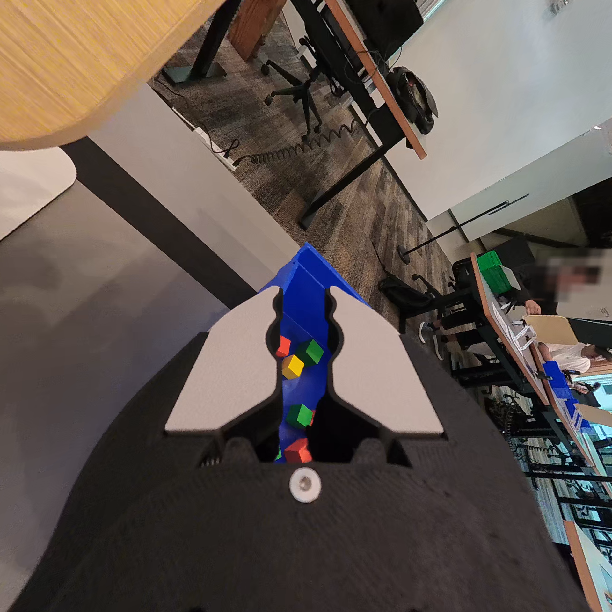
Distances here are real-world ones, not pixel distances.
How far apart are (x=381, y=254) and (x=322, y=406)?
2492 mm

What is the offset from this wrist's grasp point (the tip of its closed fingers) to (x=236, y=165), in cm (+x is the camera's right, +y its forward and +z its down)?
(-39.9, 132.4, -79.6)

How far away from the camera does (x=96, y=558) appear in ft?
0.132

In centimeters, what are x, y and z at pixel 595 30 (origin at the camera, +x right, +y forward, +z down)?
(292.5, 259.6, -278.9)

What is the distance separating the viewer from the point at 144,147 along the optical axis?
300 millimetres

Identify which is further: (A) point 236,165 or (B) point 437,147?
(B) point 437,147

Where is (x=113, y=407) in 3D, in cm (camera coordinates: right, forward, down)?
(-14.9, 19.9, 7.9)

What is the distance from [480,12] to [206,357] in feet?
14.712

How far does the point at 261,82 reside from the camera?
2.109m

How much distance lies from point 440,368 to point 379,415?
29 millimetres

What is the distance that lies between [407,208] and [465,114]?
126.4 centimetres

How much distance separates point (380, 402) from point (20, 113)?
0.131 m

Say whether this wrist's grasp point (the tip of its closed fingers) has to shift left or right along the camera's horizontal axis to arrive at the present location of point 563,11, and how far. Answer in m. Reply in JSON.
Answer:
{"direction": "right", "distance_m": 2.583}

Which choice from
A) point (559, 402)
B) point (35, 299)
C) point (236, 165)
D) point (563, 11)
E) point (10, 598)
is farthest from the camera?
point (563, 11)

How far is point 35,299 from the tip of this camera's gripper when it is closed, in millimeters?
205

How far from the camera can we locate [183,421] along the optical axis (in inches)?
2.53

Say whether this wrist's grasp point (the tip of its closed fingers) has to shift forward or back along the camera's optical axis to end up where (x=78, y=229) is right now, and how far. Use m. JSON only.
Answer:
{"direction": "forward", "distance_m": 0.081}

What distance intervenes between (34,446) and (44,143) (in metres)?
0.190

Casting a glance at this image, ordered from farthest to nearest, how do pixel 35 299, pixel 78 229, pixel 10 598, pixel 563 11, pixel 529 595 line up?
pixel 563 11, pixel 78 229, pixel 35 299, pixel 10 598, pixel 529 595

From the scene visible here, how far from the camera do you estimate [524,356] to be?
2057mm

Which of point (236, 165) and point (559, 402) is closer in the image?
point (236, 165)

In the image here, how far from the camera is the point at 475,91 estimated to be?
312.2 cm

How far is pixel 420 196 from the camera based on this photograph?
4.115m

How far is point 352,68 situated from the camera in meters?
1.093

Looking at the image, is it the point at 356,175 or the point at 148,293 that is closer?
the point at 148,293

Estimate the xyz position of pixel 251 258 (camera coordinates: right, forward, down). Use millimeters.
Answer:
(-75, 356, -66)

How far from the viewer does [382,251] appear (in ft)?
8.770
